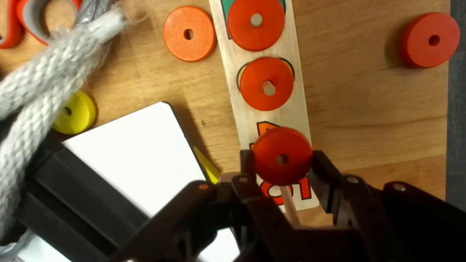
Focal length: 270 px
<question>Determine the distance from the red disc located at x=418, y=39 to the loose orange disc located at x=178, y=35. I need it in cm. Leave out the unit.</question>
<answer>17</answer>
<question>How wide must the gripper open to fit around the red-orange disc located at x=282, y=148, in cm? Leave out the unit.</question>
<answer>3</answer>
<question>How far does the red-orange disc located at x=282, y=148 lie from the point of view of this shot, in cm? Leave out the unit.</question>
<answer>15</answer>
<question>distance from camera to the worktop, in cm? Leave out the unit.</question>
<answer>21</answer>
